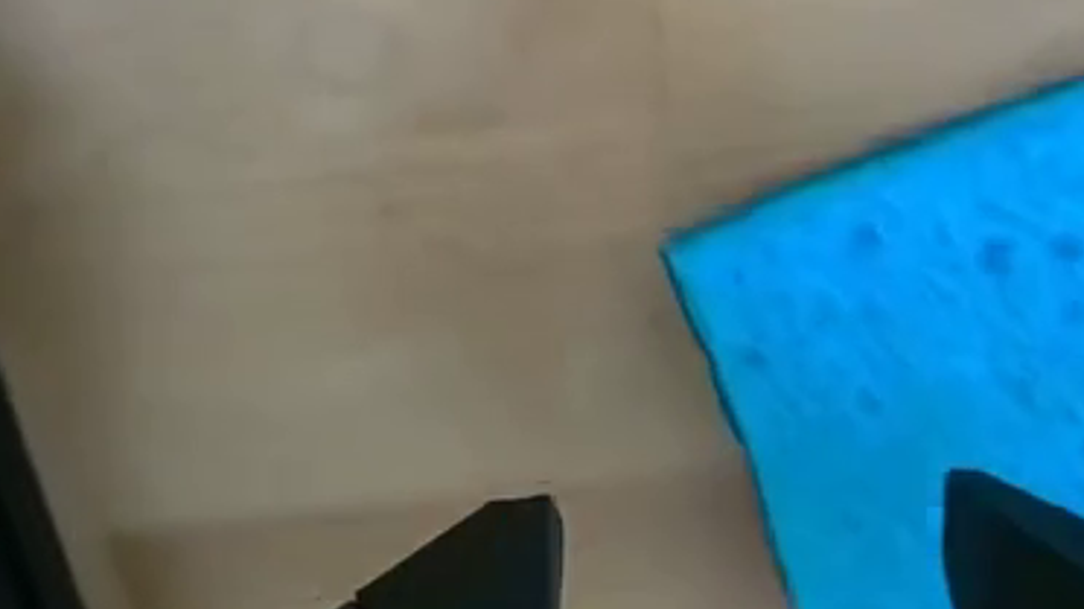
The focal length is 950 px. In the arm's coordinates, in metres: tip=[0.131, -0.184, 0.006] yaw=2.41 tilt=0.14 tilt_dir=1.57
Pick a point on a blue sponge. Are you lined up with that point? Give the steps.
Blue sponge: at (998, 394)
Spot straight below the gripper: (728, 461)
Error right in the image ≈ 0.032 m
Error up in the image ≈ 0.009 m
Image right, in the arm's axes = (cos(yaw), sin(yaw)) = (cos(2.41), sin(2.41)) = (-0.744, 0.668)
Image up, in the arm's axes = (-sin(yaw), cos(yaw)) = (-0.668, -0.744)
Move = error right * image right + error up * image up = 0.032 * (-0.744, 0.668) + 0.009 * (-0.668, -0.744) = (-0.030, 0.015) m
Goal = tip + move = (0.131, -0.184) + (-0.030, 0.015) = (0.101, -0.169) m
Length of the move = sqrt((-0.030)^2 + 0.015^2) = 0.034 m
Lined up (within 0.02 m)? 0.034 >= 0.02, so no
